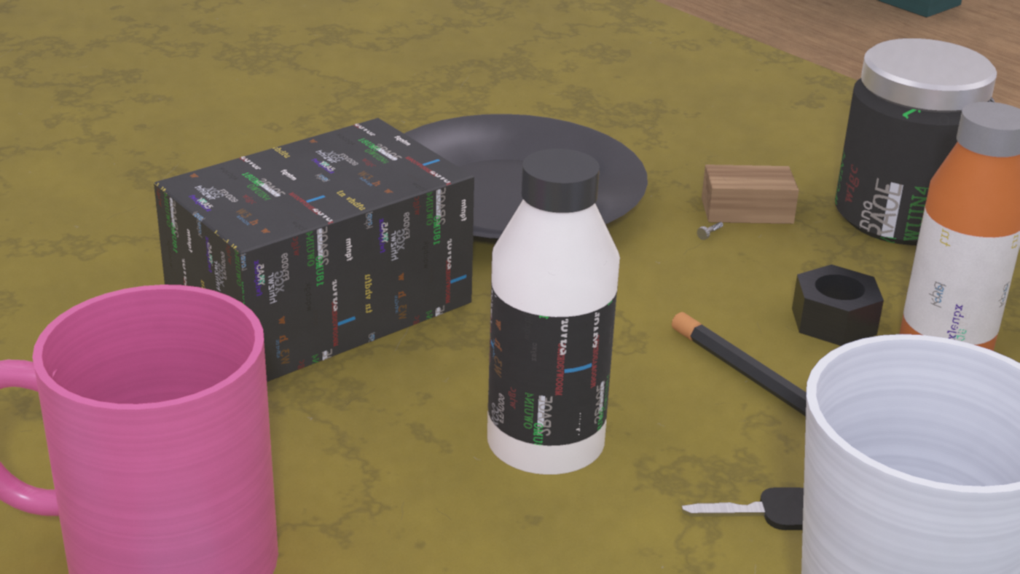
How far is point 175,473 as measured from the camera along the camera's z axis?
1.609 ft

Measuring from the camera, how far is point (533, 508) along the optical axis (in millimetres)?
591

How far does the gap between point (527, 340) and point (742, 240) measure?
247 millimetres

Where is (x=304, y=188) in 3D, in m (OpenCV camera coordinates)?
(-0.095, -0.046, 0.670)

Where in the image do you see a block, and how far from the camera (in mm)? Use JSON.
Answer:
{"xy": [750, 194], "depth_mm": 796}

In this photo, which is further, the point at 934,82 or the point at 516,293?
the point at 934,82

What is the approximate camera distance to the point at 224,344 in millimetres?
544

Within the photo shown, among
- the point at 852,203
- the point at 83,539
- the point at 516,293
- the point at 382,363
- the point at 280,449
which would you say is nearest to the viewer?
the point at 83,539

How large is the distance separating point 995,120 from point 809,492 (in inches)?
9.55

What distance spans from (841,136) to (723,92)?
0.298 feet

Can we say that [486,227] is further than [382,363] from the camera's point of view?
Yes

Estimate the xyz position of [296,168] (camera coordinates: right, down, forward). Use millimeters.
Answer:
(-101, -56, 687)

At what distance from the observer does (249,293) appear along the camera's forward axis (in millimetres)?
631

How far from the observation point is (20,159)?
84.5 centimetres

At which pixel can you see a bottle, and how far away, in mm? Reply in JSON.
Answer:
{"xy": [552, 320], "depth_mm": 570}

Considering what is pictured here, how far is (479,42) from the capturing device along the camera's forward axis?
1.022 metres

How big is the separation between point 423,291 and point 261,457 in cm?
19.4

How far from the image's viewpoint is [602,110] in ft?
3.050

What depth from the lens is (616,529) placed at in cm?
58.2
